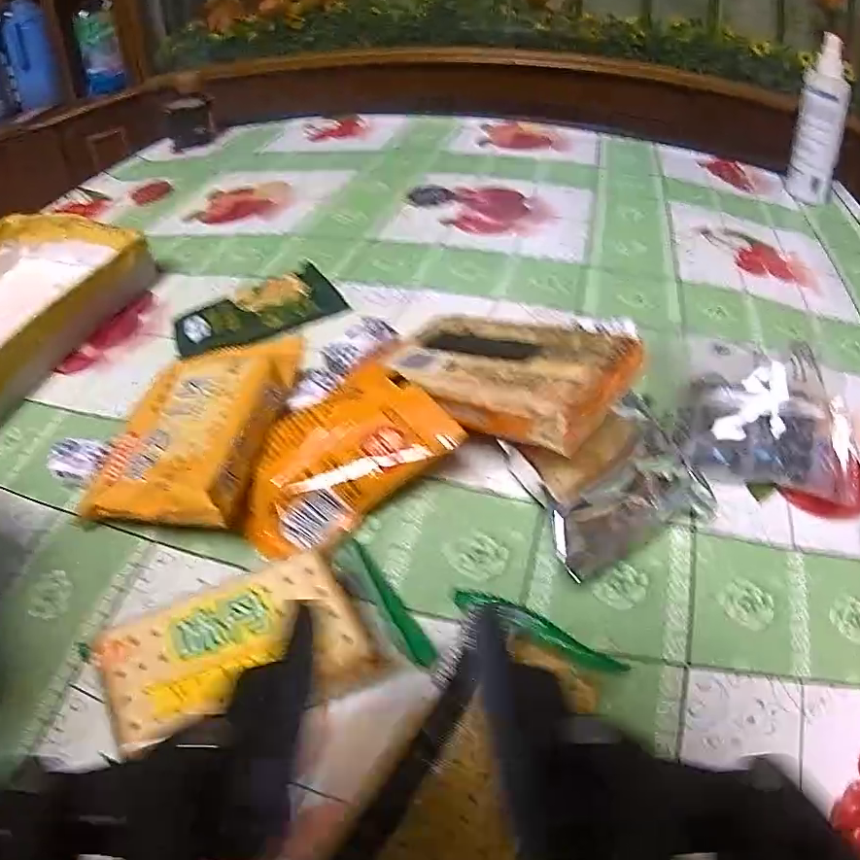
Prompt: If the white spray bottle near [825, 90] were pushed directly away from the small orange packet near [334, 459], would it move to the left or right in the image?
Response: right

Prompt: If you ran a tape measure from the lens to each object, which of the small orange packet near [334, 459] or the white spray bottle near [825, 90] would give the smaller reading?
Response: the small orange packet

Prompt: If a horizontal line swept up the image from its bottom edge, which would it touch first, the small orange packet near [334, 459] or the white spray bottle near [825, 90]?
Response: the small orange packet

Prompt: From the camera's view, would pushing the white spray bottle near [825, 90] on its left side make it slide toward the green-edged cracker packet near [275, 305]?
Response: no

